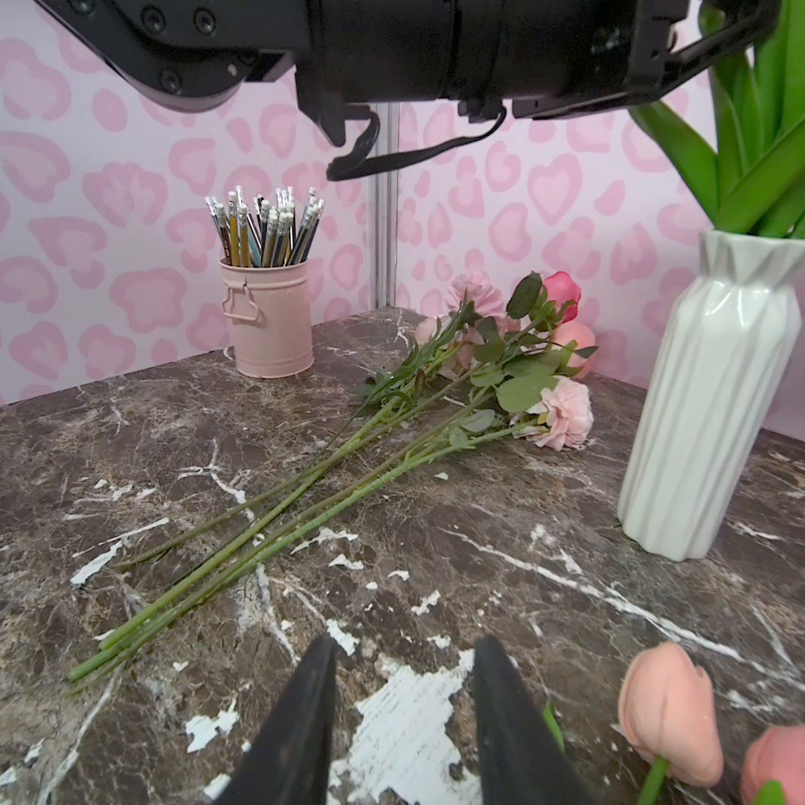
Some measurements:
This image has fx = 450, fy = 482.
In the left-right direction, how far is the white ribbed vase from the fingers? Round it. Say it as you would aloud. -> Right by seventeen centimetres
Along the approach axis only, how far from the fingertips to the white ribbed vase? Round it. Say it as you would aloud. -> Fifteen centimetres
